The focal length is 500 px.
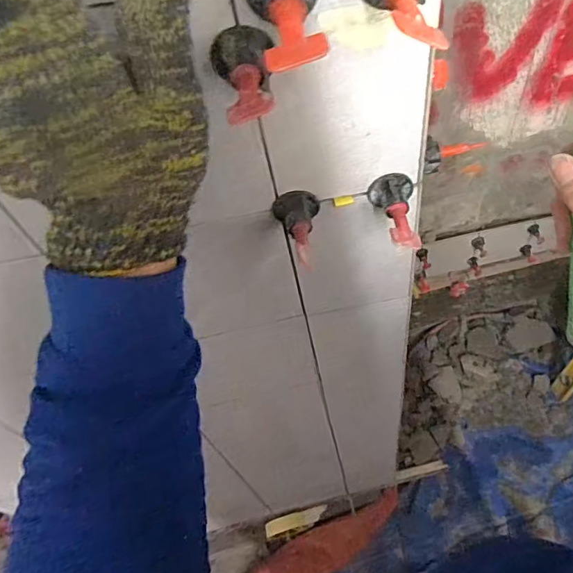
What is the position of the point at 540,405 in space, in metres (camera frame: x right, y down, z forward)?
(0.798, 0.368, 1.541)

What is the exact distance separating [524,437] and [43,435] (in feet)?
5.086

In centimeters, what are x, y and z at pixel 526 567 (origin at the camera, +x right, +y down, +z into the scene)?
(65.5, 74.6, 140.5)

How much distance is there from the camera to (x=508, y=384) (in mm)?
1569

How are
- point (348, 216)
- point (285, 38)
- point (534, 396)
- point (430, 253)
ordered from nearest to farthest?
point (285, 38), point (348, 216), point (430, 253), point (534, 396)

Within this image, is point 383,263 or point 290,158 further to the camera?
point 383,263

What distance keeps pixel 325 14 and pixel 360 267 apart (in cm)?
21.7

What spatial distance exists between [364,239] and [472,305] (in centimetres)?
139.5

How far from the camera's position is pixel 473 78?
0.826 metres

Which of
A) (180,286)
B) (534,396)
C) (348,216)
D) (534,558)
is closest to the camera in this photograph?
(180,286)

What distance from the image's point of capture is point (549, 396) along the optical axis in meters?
1.542

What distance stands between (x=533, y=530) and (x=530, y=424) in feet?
0.915

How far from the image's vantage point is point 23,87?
19.7cm

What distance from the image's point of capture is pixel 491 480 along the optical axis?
1.482m

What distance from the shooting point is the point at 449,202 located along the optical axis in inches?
43.13

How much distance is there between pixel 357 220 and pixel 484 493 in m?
1.380

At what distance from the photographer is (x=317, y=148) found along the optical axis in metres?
0.301

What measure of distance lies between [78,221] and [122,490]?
0.147 m

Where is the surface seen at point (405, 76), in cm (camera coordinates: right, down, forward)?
(6.6, -11.7, 25.8)

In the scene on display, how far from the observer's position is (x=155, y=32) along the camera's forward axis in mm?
199

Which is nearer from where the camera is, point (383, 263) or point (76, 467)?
point (76, 467)

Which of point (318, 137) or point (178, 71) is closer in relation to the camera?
point (178, 71)

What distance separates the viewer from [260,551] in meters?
1.382
